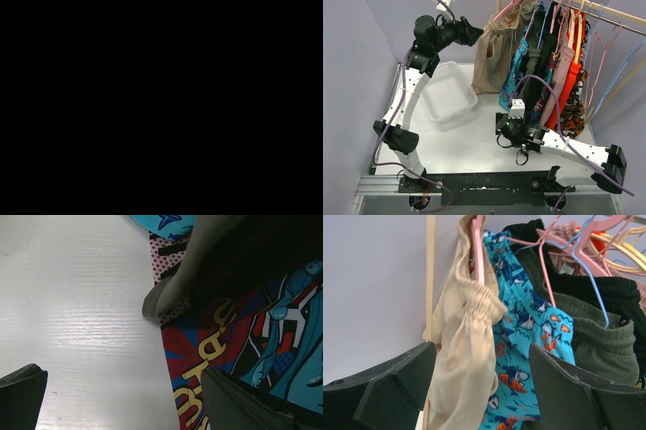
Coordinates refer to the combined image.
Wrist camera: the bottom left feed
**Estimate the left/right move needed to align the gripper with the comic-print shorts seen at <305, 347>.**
94 millimetres to the right

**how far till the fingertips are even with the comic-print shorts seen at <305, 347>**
6 millimetres

